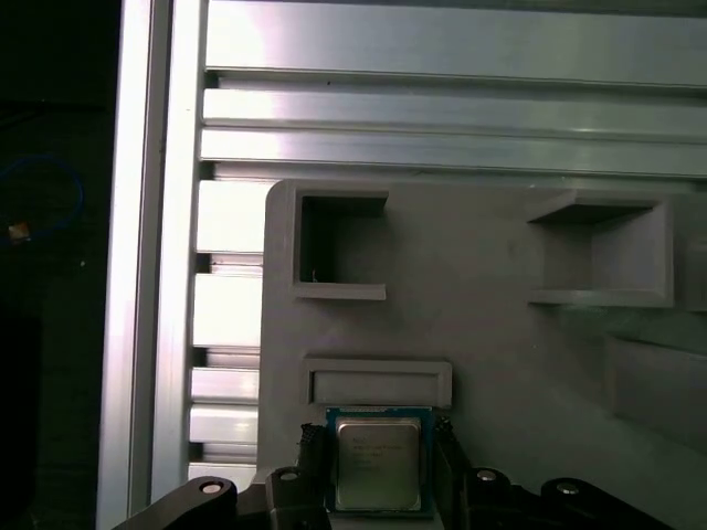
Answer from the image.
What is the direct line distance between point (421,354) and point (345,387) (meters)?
roughly 0.034 meters
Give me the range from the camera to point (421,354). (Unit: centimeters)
roughly 17.8 centimeters
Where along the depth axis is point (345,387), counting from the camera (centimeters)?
roughly 16.9 centimeters
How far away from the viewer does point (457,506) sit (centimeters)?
roughly 10.9 centimeters
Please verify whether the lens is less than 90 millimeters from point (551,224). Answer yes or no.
no
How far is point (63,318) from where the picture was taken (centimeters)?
roughly 103.2 centimeters
